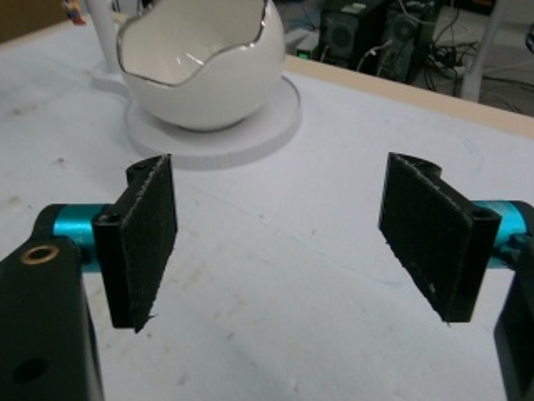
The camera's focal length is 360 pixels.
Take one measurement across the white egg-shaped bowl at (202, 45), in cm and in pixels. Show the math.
Real size ≈ 12.5 cm
Edges: (120, 65), (281, 65)
Size in the image = 281 - 120 = 161 px
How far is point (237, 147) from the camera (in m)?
0.291
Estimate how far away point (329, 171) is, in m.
0.284
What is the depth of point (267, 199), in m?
0.266
